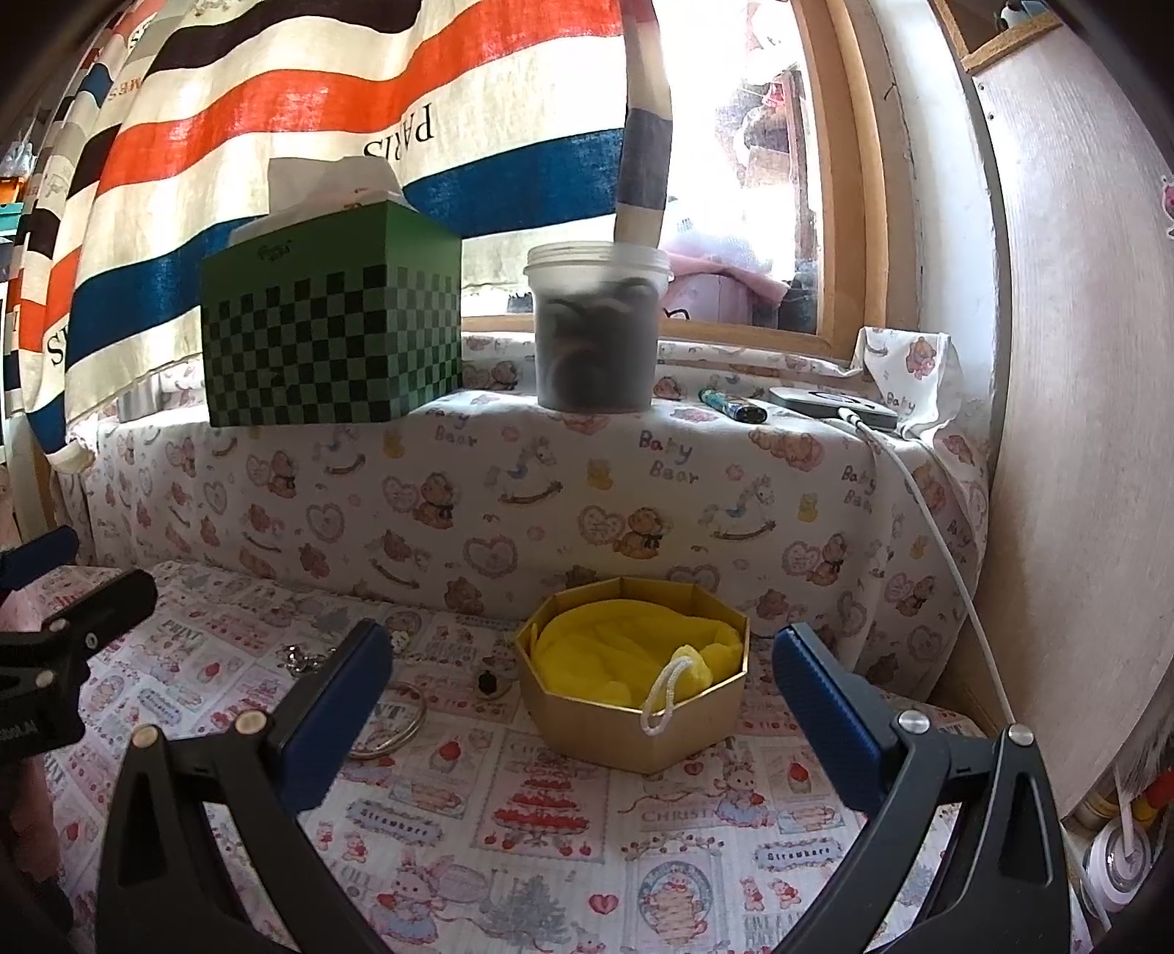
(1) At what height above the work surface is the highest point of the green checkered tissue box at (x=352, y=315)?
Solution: 10.2 inches
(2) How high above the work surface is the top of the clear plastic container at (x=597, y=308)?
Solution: 9.4 inches
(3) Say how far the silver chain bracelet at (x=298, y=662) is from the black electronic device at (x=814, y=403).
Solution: 15.0 inches
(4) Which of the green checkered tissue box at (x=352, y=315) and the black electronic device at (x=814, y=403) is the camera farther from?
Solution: the black electronic device
